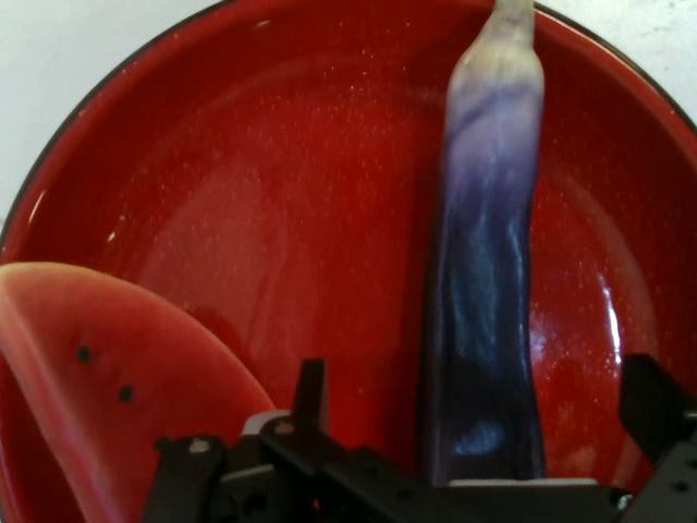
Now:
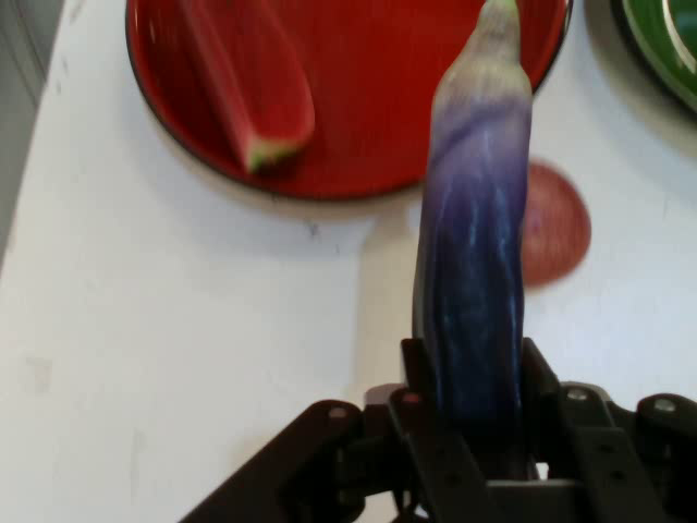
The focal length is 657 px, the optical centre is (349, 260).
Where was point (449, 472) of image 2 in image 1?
on the gripper
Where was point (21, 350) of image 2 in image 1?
out of view
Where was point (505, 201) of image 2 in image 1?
moved
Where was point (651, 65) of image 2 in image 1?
out of view
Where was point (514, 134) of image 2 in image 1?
moved
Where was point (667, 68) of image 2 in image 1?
out of view
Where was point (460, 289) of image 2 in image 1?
moved
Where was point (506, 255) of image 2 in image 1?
moved
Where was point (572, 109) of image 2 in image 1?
out of view
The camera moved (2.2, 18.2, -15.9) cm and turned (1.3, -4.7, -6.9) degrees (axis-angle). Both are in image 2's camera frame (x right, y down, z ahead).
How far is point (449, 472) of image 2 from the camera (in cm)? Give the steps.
In image 1: it moves with the camera, so can't triangulate
Estimated depth ≈ 10.4 cm
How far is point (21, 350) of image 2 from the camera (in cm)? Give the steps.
In image 1: out of view, so can't triangulate
Estimated depth ≈ 38.8 cm
